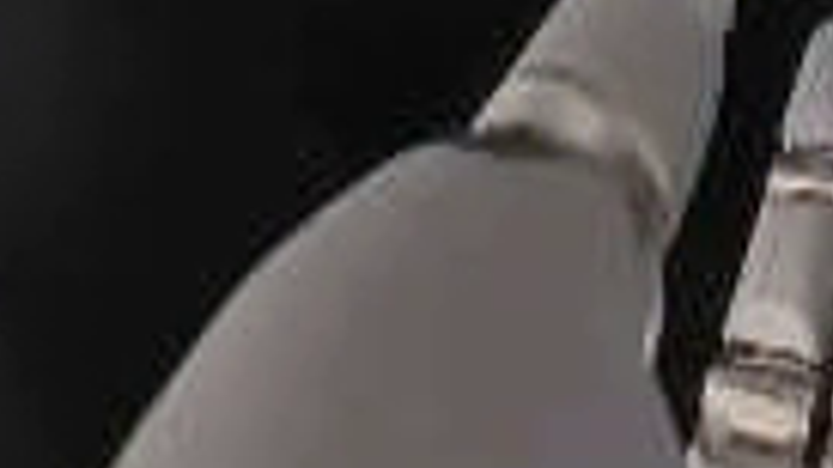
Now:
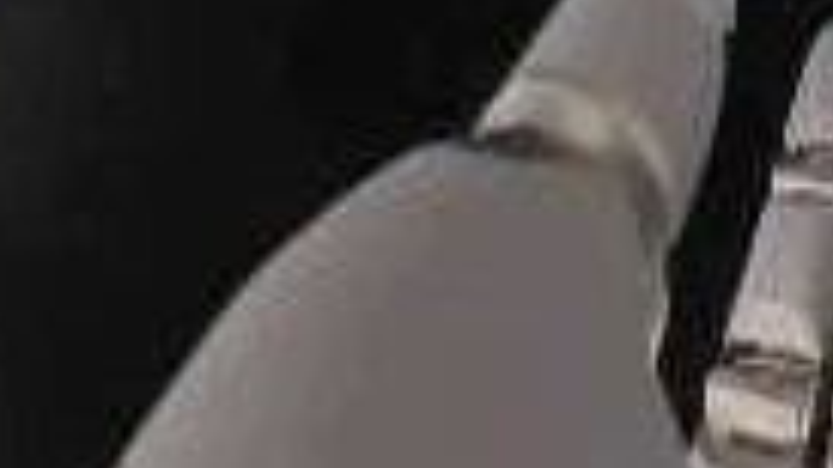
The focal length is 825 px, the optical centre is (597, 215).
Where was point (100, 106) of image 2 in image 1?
[118, 113]
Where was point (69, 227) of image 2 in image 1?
[87, 233]
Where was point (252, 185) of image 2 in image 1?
[268, 194]
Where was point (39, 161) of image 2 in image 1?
[57, 166]
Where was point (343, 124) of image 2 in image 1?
[359, 135]
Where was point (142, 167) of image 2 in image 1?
[160, 174]
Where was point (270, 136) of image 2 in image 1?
[287, 146]
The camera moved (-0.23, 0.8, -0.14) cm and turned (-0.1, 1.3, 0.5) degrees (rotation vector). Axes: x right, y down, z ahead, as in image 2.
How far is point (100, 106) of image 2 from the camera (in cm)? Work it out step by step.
Same point in image 1: (118, 113)
Lens distortion: too large to triangulate
Depth: about 83.3 cm
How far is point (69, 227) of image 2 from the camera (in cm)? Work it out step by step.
Same point in image 1: (87, 233)
Lens distortion: too large to triangulate
Depth: about 80.9 cm
